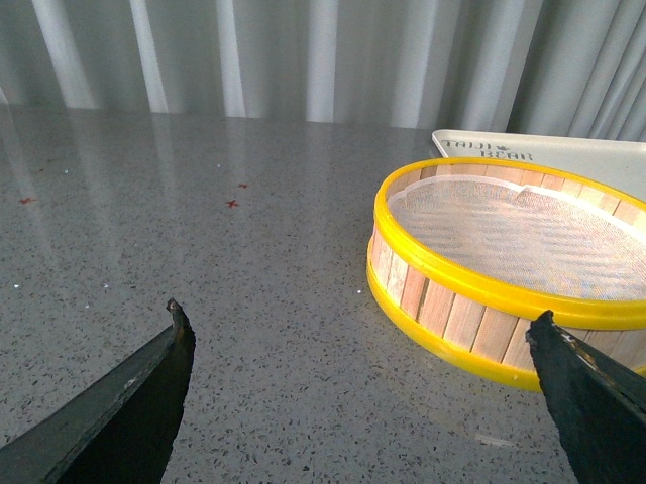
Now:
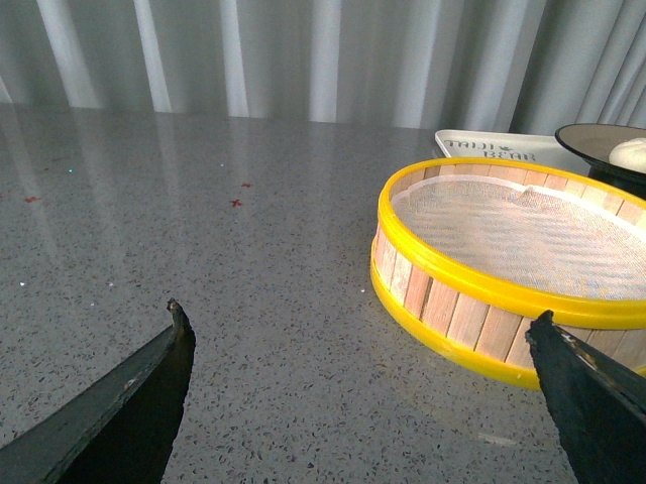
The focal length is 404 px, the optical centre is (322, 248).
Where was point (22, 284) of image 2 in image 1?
[16, 286]
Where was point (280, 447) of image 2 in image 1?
[275, 449]
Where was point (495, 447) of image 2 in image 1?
[491, 448]
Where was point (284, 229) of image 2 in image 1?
[280, 230]
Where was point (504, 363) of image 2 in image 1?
[500, 364]
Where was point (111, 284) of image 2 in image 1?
[106, 286]
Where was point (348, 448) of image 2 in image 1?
[344, 450]
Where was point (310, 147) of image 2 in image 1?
[307, 147]
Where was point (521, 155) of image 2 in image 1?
[518, 155]
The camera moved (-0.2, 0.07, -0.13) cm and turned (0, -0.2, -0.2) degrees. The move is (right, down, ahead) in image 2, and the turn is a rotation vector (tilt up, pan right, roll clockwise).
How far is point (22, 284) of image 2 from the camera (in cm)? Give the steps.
In image 1: (16, 286)
Lens distortion: small
Without the rotation = (16, 286) rotated by (0, 0.2, 0.2) degrees = (18, 285)
Parallax in x = 18 − 22 = -4 px, too small to triangulate
Depth by eye ≈ 30.3 cm
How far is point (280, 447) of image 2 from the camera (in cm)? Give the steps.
In image 1: (275, 449)
Lens distortion: small
Without the rotation = (275, 449) rotated by (0, 0.2, 0.2) degrees = (276, 449)
Parallax in x = 276 − 280 = -4 px, too small to triangulate
Depth by eye ≈ 20.1 cm
